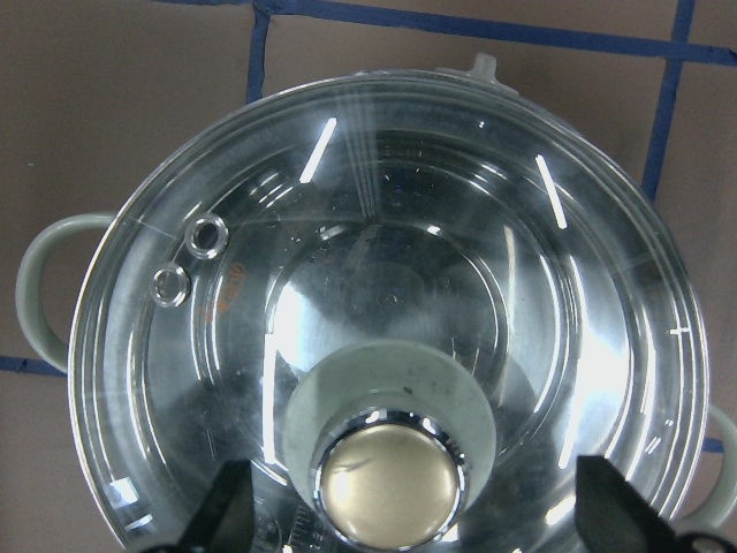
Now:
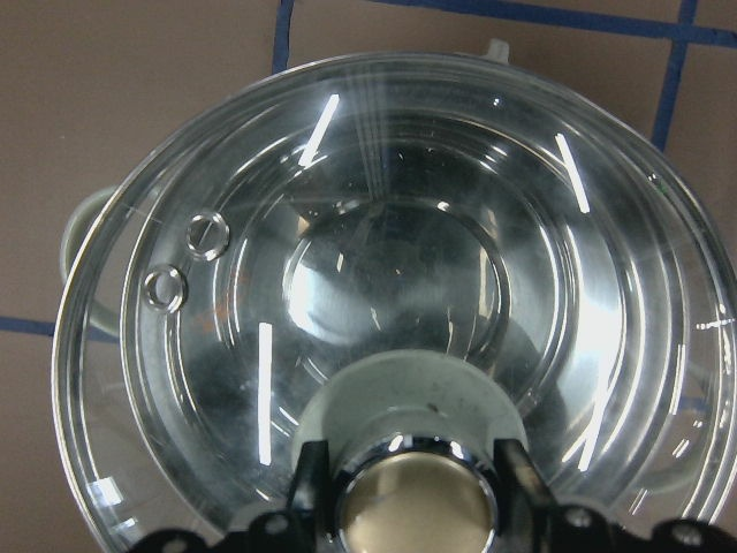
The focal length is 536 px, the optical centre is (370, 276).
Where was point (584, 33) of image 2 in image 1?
[574, 52]
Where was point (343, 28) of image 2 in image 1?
[321, 49]
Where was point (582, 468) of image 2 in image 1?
hidden
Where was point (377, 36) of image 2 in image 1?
[356, 57]
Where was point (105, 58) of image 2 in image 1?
[72, 82]
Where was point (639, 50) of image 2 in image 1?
[632, 69]
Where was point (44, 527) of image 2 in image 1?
out of view
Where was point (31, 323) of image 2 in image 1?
out of view
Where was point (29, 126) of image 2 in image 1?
out of view
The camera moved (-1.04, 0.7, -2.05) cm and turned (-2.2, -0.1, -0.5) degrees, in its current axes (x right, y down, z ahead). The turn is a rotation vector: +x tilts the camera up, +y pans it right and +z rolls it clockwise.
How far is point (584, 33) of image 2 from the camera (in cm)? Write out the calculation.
Same point in image 1: (574, 52)
Lens distortion: small
Without the rotation = (574, 52) rotated by (2.2, 0.1, 0.5) degrees = (581, 29)
Parallax in y = 29 - 33 = -4 px, too small to triangulate
Depth ≈ 32.8 cm
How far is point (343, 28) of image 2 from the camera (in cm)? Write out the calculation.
Same point in image 1: (321, 49)
Lens distortion: small
Without the rotation = (321, 49) rotated by (2.2, 0.1, 0.5) degrees = (323, 24)
Parallax in x = 323 - 343 = -20 px
Pixels from centre = 323 - 370 = -47 px
Depth = (focal length · move right - pixels from centre · move ahead) / parallax = (536 · (-1.04) - (-47) · (-2.05)) / (-20) = (-557.44 - 96.35) / (-20) = -653.79 / (-20) = 32.7 cm
